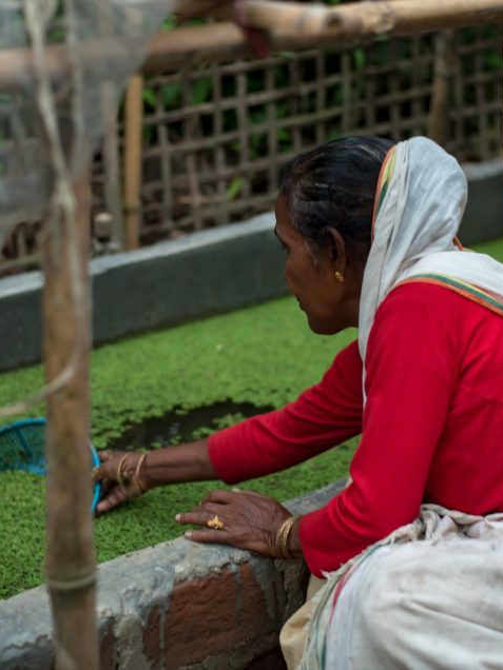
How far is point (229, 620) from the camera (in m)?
2.719
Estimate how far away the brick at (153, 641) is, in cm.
262.5
